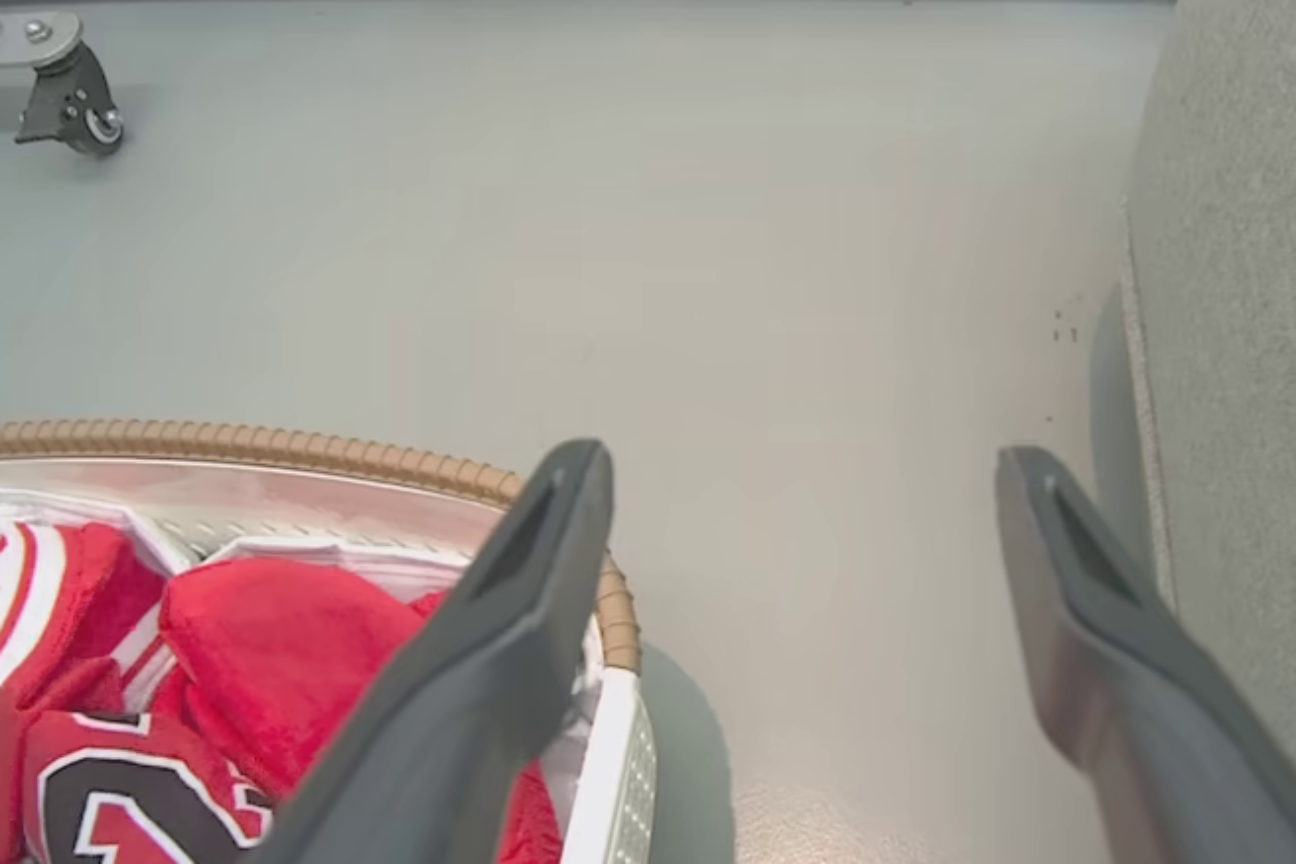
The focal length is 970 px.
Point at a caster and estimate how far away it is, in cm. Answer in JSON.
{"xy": [70, 111], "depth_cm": 61.9}
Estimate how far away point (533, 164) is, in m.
0.612
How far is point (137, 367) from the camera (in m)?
0.554
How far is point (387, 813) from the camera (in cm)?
6.8
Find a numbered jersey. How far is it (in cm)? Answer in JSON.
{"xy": [97, 786], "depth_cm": 26.0}
